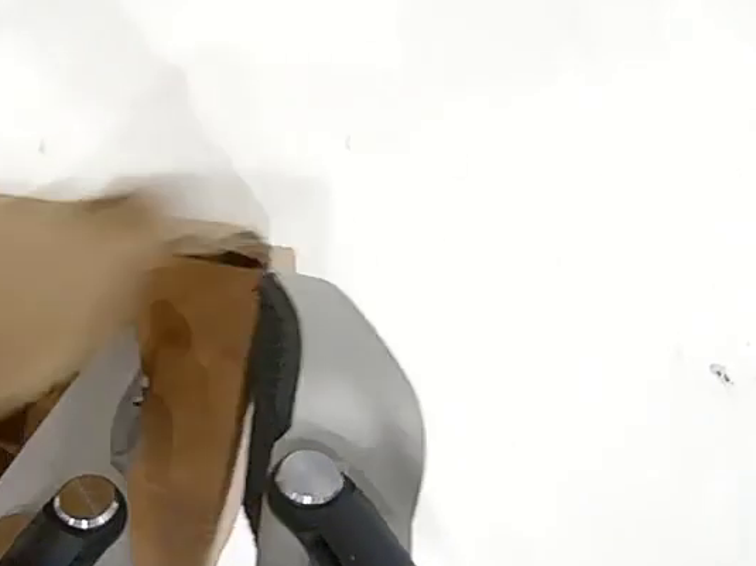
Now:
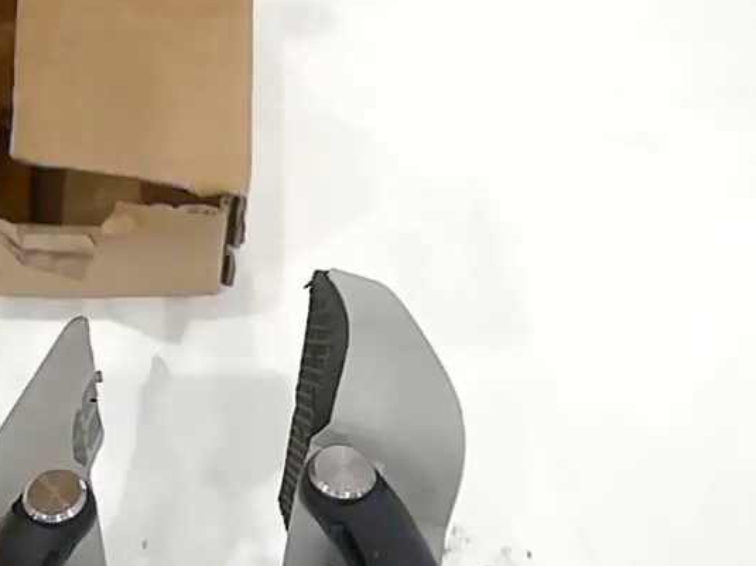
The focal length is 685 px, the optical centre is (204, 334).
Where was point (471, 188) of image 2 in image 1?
[435, 392]
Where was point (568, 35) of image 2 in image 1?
[553, 279]
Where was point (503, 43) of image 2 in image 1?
[499, 276]
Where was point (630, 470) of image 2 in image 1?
out of view
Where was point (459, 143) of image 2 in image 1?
[438, 355]
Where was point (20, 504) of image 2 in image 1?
on the gripper
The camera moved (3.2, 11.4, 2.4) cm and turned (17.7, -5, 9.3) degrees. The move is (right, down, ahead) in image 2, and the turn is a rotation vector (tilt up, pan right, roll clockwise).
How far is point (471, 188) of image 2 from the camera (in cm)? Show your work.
Match in image 1: (435, 392)
Lens distortion: too large to triangulate
Estimated depth: about 18.5 cm
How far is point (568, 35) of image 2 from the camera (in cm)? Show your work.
Match in image 1: (553, 279)
Lens distortion: too large to triangulate
Estimated depth: about 18.6 cm
